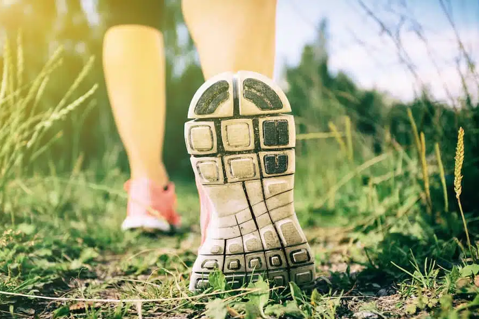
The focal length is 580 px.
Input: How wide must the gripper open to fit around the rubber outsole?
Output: 7.9 centimetres
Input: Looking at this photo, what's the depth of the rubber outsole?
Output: 51.3 centimetres
